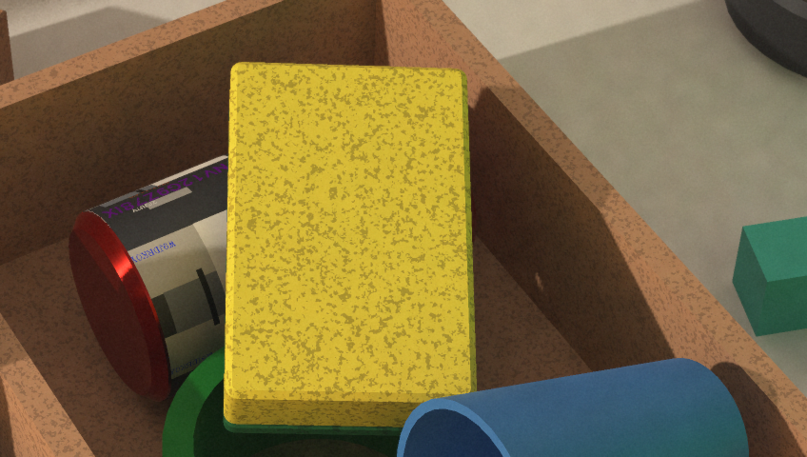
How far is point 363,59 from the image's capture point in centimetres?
88.2

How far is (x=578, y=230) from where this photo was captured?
795 mm

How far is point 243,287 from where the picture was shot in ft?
2.388

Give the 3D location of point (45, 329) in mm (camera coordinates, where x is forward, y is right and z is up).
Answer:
(830, -121, -34)

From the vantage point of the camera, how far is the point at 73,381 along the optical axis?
81.5cm

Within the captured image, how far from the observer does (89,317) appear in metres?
0.816

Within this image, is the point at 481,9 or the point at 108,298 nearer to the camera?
the point at 108,298

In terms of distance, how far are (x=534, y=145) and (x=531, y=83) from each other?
12.8 cm

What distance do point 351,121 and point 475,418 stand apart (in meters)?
0.124

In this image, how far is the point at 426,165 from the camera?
0.752m

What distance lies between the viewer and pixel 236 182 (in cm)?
74.3

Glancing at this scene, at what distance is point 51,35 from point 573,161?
24.1cm

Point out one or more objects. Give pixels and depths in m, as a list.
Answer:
- sponge (346, 247): 0.737 m

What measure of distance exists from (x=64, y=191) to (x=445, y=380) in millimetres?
186

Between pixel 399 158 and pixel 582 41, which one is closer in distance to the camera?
pixel 399 158

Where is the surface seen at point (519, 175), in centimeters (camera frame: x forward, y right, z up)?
(81.8, 3.8, 1.8)

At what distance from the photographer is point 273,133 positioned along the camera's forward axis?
0.752 meters

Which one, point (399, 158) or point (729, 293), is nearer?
point (399, 158)
